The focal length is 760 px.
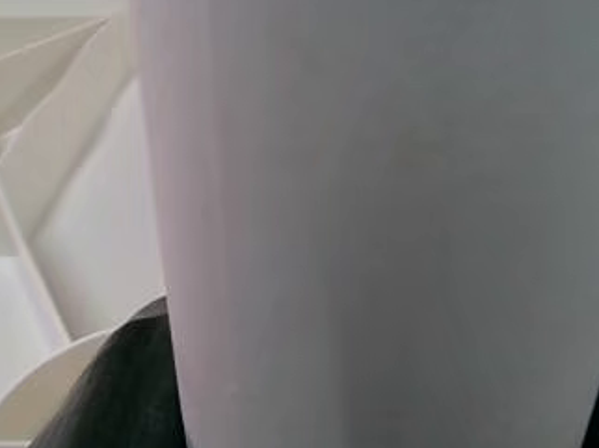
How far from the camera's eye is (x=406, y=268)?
0.165ft

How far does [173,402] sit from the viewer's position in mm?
64

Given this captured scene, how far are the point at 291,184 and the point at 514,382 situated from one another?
0.83 inches

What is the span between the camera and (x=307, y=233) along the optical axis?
0.166 feet

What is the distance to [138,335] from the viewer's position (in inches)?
2.77

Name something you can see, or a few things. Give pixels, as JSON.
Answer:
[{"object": "leg", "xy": [421, 181]}]

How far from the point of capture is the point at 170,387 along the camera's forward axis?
0.065 metres

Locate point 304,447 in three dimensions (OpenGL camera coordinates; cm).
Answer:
(0.0, -1.6, -5.4)

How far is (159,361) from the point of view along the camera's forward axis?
6.8 cm

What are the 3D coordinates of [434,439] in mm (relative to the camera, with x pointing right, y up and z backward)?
(10, -15, -53)

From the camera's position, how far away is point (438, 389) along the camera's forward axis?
0.052m

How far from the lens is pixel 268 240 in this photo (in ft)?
0.168

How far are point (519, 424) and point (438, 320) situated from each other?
11mm
